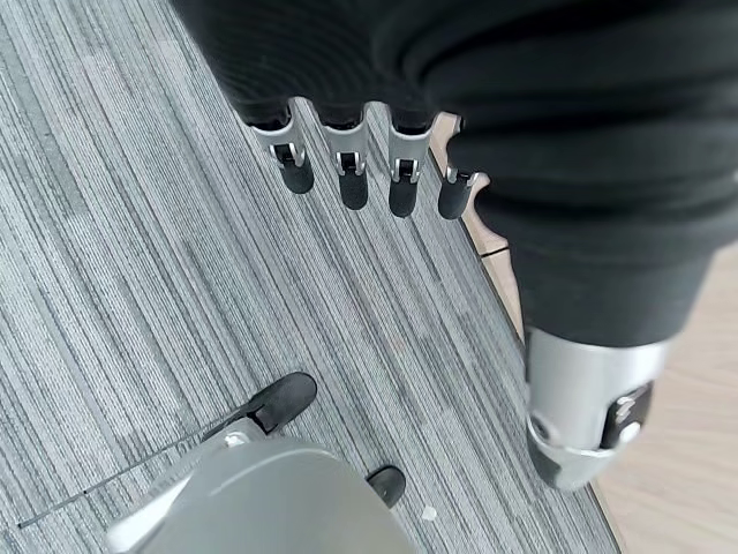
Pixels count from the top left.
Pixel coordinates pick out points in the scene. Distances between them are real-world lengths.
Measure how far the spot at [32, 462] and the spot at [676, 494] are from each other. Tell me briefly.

Somewhere around 0.926 metres.

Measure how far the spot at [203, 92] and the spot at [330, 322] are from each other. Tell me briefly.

Somewhere around 0.448 metres.

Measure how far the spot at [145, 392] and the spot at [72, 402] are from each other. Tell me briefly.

Somewhere around 0.091 metres.

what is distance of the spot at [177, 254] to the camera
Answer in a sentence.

I'd say 0.572 metres.

